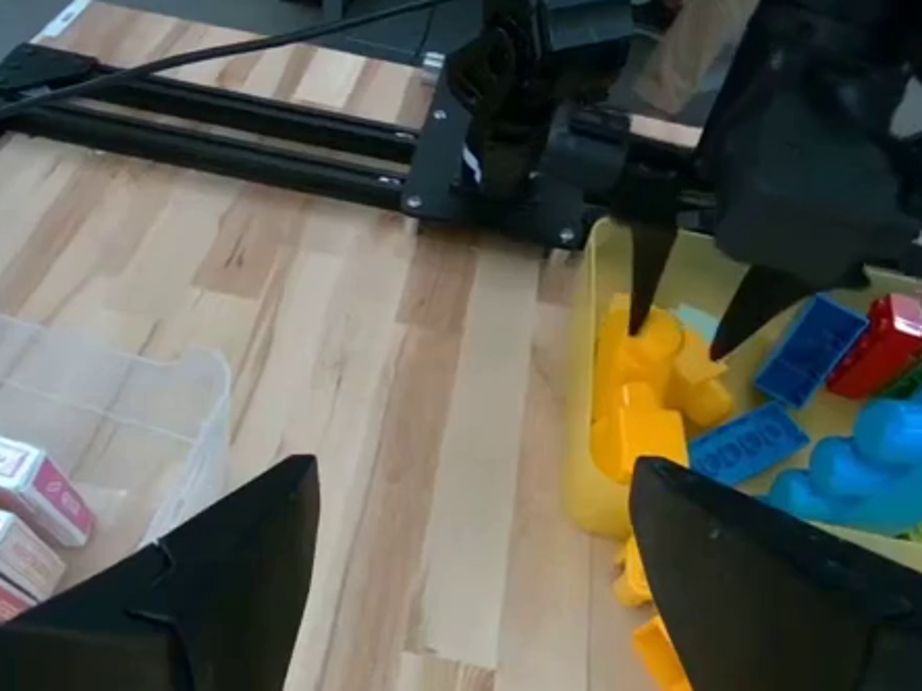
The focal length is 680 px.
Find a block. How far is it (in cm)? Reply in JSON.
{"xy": [825, 326], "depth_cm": 38.2}
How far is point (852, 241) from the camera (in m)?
0.224
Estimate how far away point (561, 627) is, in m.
0.329
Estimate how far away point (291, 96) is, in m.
0.554
